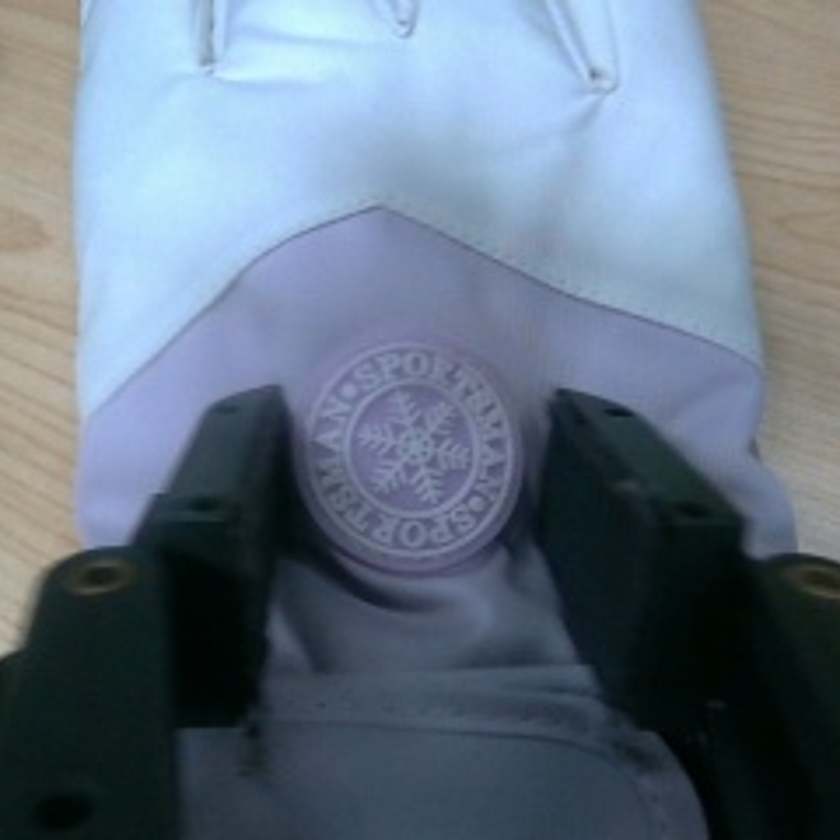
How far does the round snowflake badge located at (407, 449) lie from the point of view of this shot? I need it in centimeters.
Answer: 8.9
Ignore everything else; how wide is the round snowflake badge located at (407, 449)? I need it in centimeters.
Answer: 2.5
